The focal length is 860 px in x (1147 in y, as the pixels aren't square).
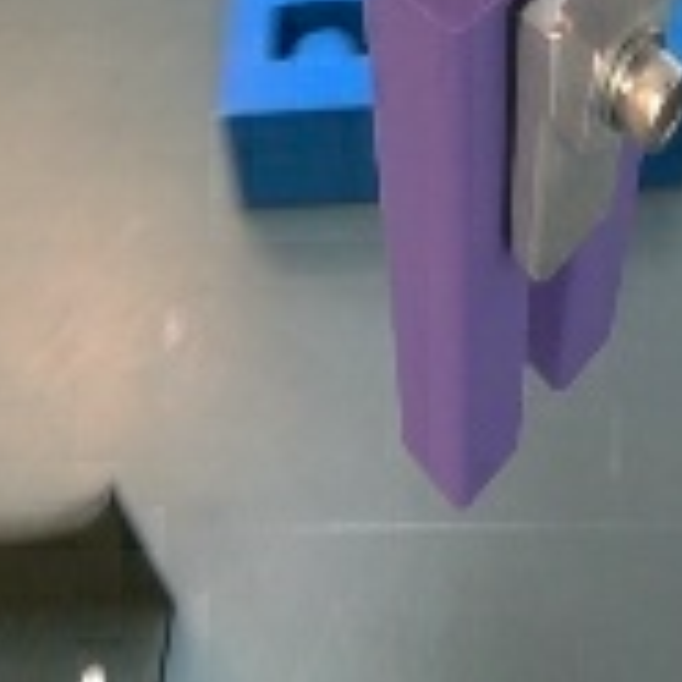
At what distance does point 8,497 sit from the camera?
1.274 ft

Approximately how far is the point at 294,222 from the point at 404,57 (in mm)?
315

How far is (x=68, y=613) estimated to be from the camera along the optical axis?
350 millimetres

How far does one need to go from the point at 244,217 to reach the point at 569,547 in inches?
8.03

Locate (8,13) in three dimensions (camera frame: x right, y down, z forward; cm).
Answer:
(-19.4, -14.5, 53.2)

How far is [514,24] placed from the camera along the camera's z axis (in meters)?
0.117

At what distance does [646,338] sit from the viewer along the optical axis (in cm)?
38.2

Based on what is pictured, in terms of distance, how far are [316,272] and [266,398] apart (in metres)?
0.057

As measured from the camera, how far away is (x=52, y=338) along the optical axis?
423 mm

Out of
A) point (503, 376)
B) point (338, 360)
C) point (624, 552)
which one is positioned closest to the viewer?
point (503, 376)

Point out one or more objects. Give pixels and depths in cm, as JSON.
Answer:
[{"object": "board", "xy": [294, 118], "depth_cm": 40.2}]

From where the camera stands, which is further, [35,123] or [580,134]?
[35,123]

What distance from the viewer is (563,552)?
344 millimetres

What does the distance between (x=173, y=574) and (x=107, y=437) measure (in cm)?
6.2

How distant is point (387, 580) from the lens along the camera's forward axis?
349 mm

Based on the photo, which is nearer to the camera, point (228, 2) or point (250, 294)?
point (250, 294)

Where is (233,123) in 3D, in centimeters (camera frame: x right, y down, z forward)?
(-4.8, -7.6, 40.7)

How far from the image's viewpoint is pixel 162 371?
1.335ft
